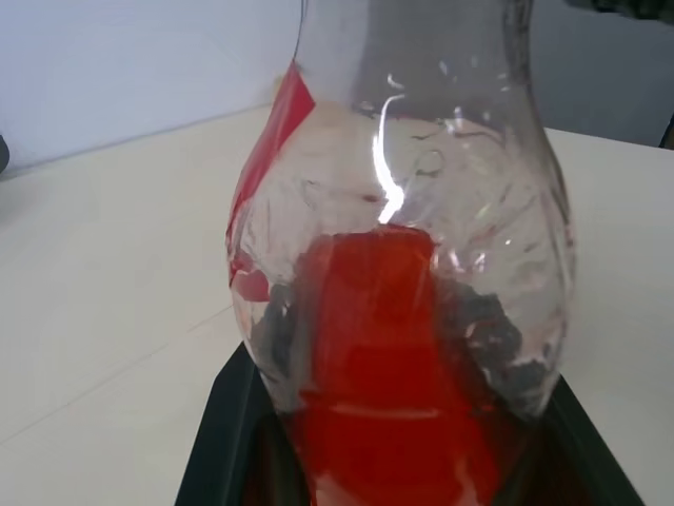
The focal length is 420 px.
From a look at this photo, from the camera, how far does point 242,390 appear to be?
0.066 meters

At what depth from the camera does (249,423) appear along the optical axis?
62 mm

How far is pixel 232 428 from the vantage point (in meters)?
0.061

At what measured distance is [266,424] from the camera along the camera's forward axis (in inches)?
2.51

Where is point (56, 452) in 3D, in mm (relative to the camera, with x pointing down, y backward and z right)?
(93, -192, -131)

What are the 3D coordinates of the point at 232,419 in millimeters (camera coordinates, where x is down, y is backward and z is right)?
(25, -62, -16)

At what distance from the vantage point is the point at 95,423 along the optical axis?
0.204m

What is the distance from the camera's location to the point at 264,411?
64 millimetres

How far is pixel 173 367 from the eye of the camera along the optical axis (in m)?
0.233

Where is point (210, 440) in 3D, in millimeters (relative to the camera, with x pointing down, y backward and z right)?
(27, -60, -18)

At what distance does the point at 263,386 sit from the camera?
6.7cm

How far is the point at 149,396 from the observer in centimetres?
21.7
